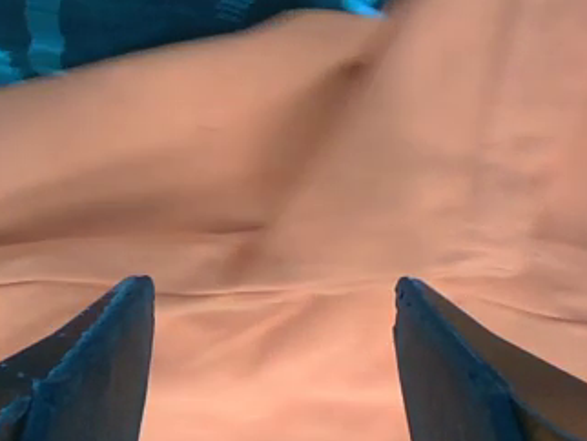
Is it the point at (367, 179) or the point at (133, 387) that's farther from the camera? point at (367, 179)
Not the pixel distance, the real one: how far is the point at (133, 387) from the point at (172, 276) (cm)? 7.5
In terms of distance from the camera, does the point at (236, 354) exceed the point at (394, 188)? yes
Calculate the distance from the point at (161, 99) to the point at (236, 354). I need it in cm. 8.6
